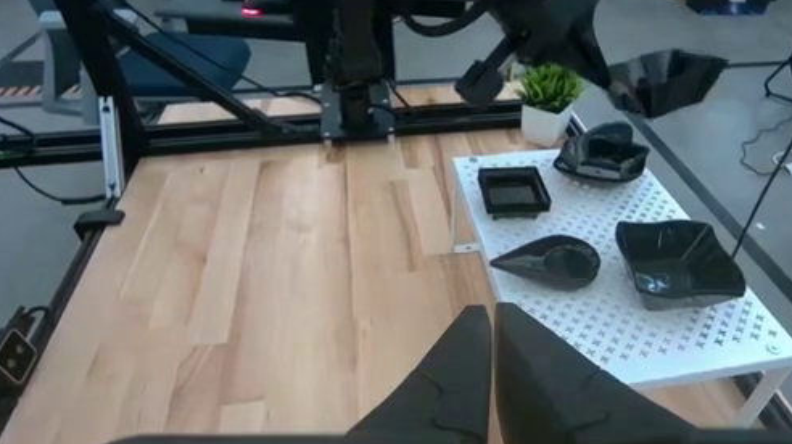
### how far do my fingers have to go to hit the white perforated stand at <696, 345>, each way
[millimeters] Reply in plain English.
187mm right, 167mm down and 254mm forward to reach the white perforated stand at <696, 345>.

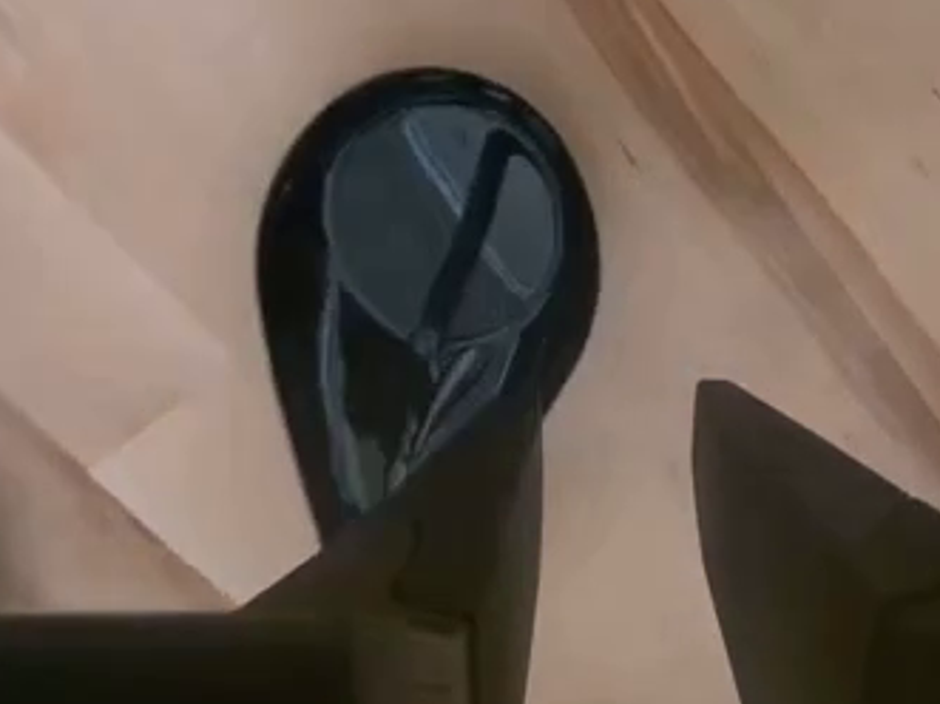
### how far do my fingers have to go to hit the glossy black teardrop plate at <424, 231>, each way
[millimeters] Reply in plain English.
28mm left, 12mm up and 34mm forward to reach the glossy black teardrop plate at <424, 231>.

